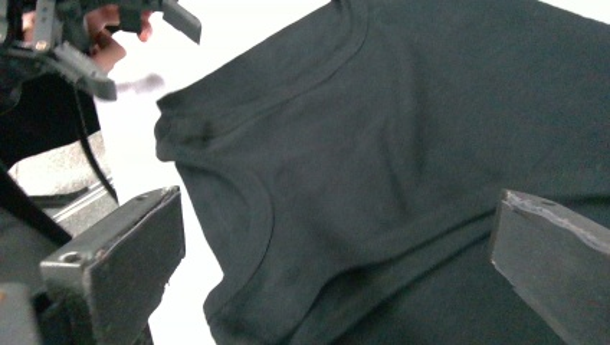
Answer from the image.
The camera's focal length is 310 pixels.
(1) What distance separates the shirt near [403, 144] from the white bench near [130, 125]? In inches, please. Tell me briefly.
Solution: Approximately 10.3in.
(2) What distance separates the spot at pixel [41, 134] from the spot at pixel [285, 223]? In inches, please. Tell me briefly.
Solution: Approximately 49.5in.
(3) What distance separates the spot at pixel [449, 166] from the spot at pixel [141, 148]? In inches, please. Tell me briefly.
Solution: Approximately 10.2in.
(4) What distance separates the spot at pixel [239, 272] from the spot at pixel [390, 79]? In inches, please. Tell me briefly.
Solution: Approximately 7.4in.
(5) How far is the white bench near [130, 125] from where the picture was taken? In inches, please. Answer in a sentence.
Solution: That's 12.3in.
(6) How far is the shirt near [403, 144] from where the picture was taken? In inches, please. Tell me briefly.
Solution: 8.5in, roughly.
(7) Which is the more distant of the spot at pixel [449, 166] and the spot at pixel [390, 79]? Answer in a sentence.
Solution: It would be the spot at pixel [390, 79].
(8) Which one is less deep in the scene, the spot at pixel [41, 134] or the spot at pixel [285, 223]? Answer in a sentence.
Solution: The spot at pixel [285, 223] is closest.
